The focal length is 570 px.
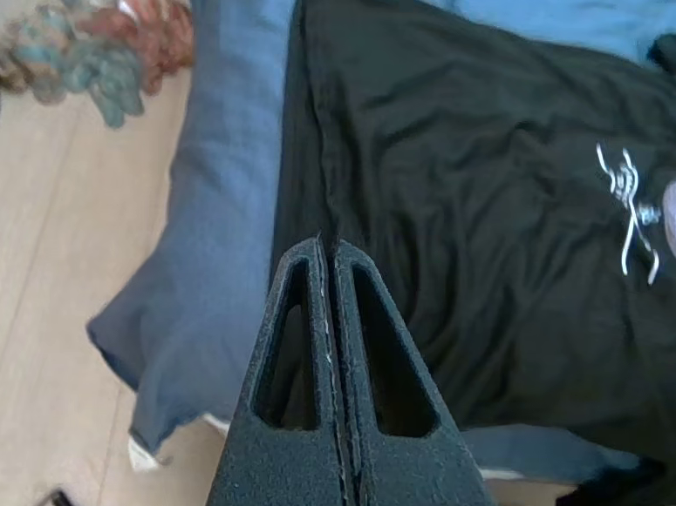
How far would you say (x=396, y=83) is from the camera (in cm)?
55.8

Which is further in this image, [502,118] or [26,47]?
[26,47]

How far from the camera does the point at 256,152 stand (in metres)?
0.497

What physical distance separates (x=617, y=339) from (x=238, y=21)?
47.4 cm

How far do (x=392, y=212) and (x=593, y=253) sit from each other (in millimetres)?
183

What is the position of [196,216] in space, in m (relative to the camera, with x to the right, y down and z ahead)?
(-0.122, -0.031, 0.476)

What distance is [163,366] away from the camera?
18.70 inches

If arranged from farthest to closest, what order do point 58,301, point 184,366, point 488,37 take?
1. point 58,301
2. point 488,37
3. point 184,366

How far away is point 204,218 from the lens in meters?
0.473

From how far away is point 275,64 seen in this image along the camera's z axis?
551mm

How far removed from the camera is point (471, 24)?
650 mm

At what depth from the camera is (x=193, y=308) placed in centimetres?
44.6

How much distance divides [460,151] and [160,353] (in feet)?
1.054

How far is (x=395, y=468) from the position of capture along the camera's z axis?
79mm

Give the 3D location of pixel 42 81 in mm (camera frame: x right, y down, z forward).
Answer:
(-672, -390, 1233)

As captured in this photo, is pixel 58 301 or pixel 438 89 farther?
pixel 58 301

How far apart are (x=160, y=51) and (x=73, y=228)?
0.541m

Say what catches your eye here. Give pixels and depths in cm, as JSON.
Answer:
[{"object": "garment", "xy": [501, 243], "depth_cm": 49.9}]
